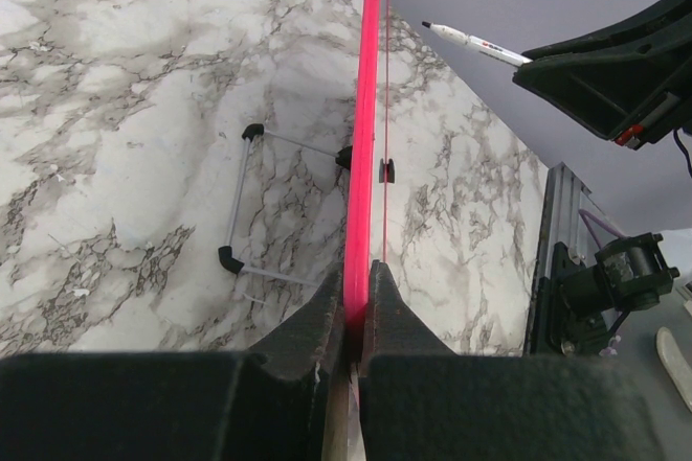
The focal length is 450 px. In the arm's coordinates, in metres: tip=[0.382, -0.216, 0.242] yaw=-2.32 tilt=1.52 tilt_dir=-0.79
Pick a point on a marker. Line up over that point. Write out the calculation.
Marker: pixel (500, 50)
Where the gripper would land: (178, 409)
Gap right in the picture ≈ 0.108 m
Gap up in the picture ≈ 0.208 m
Picture right, in the arm's axes = (cos(yaw), sin(yaw)) = (cos(-2.32), sin(-2.32)) = (-0.681, -0.732)
Picture up, in the arm's axes = (-sin(yaw), cos(yaw)) = (0.732, -0.681)
Move = gap right * picture right + gap up * picture up = 0.108 * (-0.681, -0.732) + 0.208 * (0.732, -0.681) = (0.079, -0.221) m
Target = tip + move = (0.382, -0.216) + (0.079, -0.221) = (0.461, -0.437) m
Length of the move = sqrt(0.079^2 + (-0.221)^2) = 0.235 m
Lined up to begin with (within 0.02 m)? 0.235 >= 0.02, so no
